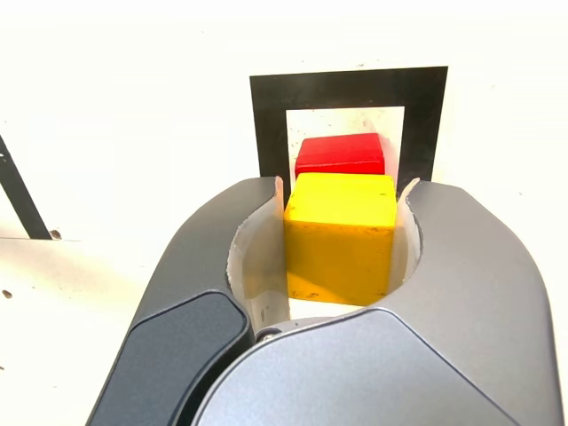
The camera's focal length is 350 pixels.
Does the yellow cube at <340, 235> lie farther from the camera than the spot at pixel <20, 54>?
no
Does the spot at pixel <160, 216> lie farther from the camera than the red cube at <342, 155>?
yes
Does the spot at pixel <487, 189> lie farther from the camera than the spot at pixel <170, 365>?
yes
What's the distance to the spot at pixel <312, 139> from the camera position (mm)? Leave out the unit.
189
Distance of the spot at pixel <140, 56> from the lens (mm)? Leave out the unit.
185
how far away is the spot at pixel <235, 111> from the camera in this shot
(Unit: mm) Leave out the unit.
192
